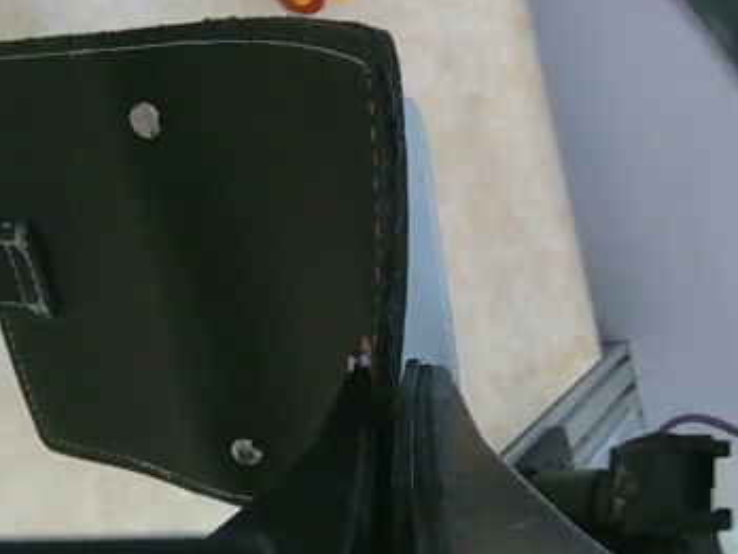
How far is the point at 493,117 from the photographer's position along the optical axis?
73.5 centimetres

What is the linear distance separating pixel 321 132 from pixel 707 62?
30.03 inches

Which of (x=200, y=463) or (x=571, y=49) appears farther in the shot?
(x=571, y=49)

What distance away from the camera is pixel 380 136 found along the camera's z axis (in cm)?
12.8

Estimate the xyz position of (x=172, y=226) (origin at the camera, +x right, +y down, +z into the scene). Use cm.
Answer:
(-3.6, -0.9, 16.9)

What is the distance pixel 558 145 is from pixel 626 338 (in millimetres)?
206

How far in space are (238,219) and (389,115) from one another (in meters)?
0.04

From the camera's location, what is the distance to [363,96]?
0.424ft

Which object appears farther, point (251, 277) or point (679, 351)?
point (679, 351)

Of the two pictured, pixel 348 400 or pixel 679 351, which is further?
pixel 679 351

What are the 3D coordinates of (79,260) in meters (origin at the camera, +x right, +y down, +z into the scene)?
(-0.058, -0.003, 0.186)

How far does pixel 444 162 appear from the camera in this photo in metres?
0.65

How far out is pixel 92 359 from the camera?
0.645 ft

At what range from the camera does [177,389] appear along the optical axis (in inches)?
7.36

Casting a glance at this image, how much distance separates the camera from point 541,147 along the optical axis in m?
0.81

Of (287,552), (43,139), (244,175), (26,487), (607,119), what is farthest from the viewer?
(607,119)

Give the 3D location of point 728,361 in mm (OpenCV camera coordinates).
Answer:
(346, 81, 869)

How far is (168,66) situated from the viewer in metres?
0.15

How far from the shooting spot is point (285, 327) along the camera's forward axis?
0.529 ft

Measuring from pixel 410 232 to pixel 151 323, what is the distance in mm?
73

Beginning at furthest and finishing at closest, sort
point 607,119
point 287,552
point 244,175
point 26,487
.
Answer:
point 607,119
point 26,487
point 244,175
point 287,552

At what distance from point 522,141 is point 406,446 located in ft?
2.27

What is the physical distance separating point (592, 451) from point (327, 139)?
2.370ft
